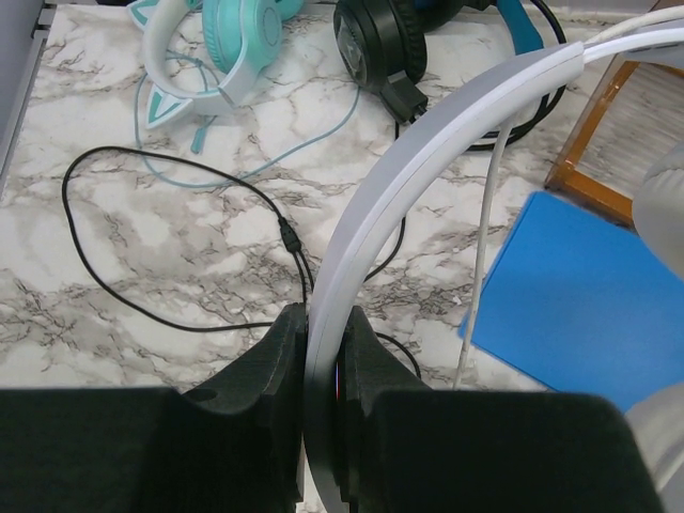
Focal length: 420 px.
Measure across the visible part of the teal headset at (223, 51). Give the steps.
Physical size ≈ 13.8 cm
Opposite edges: (144, 64), (280, 42)
Size in the image = √((280 - 144)² + (64 - 42)²) = 138 px
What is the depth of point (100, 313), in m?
0.391
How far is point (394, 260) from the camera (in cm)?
39.3
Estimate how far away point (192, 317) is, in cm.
38.7
